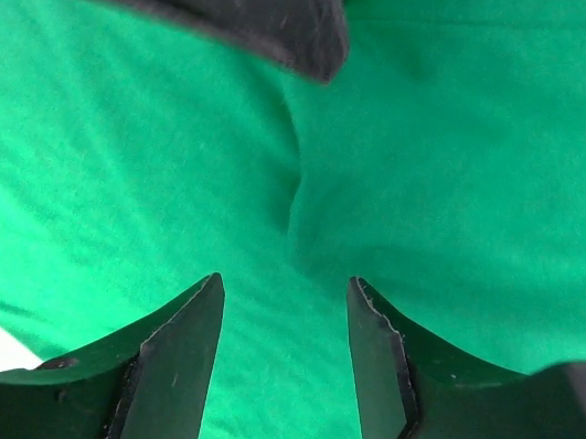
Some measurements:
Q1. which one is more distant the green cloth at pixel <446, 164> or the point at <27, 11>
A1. the point at <27, 11>

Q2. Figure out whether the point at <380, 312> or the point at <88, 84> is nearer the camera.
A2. the point at <380, 312>

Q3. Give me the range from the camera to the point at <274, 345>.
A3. ~7.9in

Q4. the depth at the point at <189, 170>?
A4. ~7.2in

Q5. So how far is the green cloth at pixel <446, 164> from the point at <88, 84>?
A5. ~5.7in

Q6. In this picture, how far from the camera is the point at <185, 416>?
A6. ~4.0in

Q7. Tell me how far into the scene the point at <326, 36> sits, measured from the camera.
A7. ~4.0in

